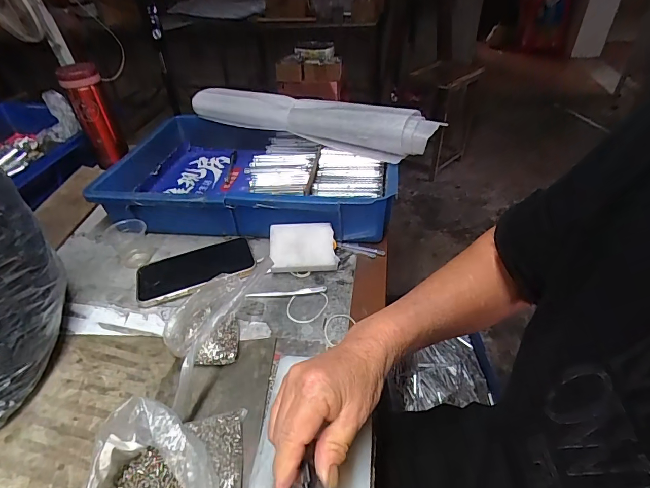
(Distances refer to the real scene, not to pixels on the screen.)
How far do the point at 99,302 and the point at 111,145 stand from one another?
1.040 feet

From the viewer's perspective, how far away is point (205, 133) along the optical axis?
70.9 centimetres

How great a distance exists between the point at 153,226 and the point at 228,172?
18.1 centimetres

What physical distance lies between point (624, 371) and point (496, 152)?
1.881m

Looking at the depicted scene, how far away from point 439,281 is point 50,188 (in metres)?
0.667

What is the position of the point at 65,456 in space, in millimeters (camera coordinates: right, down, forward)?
(-221, 181, 329)

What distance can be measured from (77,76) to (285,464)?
0.618 m

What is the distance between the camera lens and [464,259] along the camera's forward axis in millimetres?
367

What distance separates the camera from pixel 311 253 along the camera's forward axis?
0.480 meters

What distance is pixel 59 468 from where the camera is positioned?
1.055 ft

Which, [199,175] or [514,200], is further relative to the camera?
[514,200]

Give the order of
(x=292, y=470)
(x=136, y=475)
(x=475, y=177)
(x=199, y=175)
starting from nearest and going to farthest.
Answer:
(x=292, y=470) < (x=136, y=475) < (x=199, y=175) < (x=475, y=177)

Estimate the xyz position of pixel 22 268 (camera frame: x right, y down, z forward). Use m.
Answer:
(-0.275, 0.022, 0.351)

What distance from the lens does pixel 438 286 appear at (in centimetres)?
35.0

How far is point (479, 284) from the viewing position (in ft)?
1.123

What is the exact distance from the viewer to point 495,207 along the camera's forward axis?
154.3 cm

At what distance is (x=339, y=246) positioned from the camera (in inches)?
20.40

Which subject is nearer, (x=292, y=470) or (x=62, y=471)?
(x=292, y=470)

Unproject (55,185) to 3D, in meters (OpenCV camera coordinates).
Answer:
(-0.463, -0.100, 0.663)

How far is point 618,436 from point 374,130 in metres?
0.415

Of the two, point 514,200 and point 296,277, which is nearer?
point 296,277

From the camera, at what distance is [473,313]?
34.3 centimetres

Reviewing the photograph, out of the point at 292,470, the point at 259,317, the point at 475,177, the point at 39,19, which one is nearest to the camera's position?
the point at 292,470
